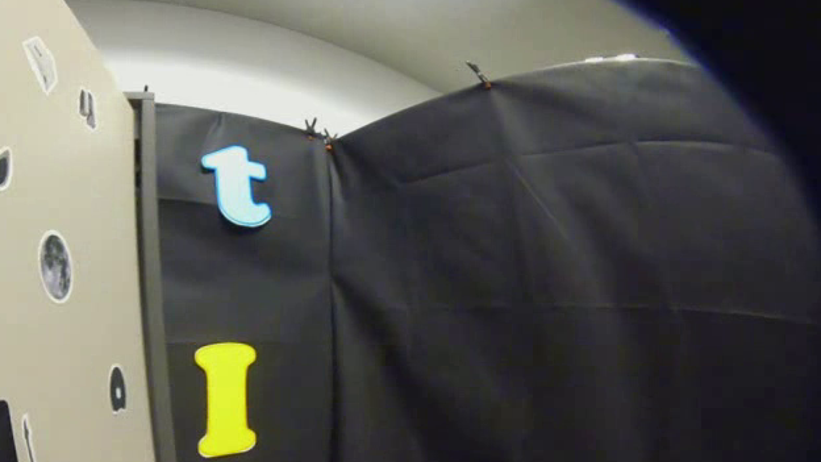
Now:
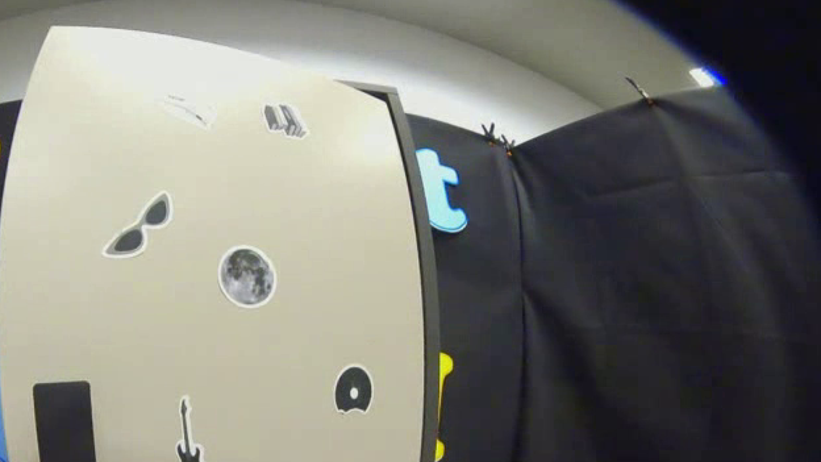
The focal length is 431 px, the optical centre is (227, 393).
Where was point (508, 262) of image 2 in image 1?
[316, 252]
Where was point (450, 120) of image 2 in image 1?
[270, 117]
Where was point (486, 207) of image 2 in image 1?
[296, 199]
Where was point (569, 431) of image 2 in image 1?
[385, 411]
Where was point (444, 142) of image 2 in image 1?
[256, 139]
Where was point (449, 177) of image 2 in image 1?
[256, 172]
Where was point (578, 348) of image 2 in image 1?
[387, 331]
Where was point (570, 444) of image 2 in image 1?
[388, 424]
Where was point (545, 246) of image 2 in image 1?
[354, 235]
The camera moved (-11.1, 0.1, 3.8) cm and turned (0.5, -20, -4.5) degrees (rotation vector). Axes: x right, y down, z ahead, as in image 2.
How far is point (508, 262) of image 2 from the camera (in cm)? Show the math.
Same point in image 1: (316, 252)
Lens distortion: too large to triangulate
Estimated depth ≈ 93.1 cm
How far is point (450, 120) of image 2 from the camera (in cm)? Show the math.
Same point in image 1: (270, 117)
Lens distortion: too large to triangulate
Estimated depth ≈ 89.2 cm
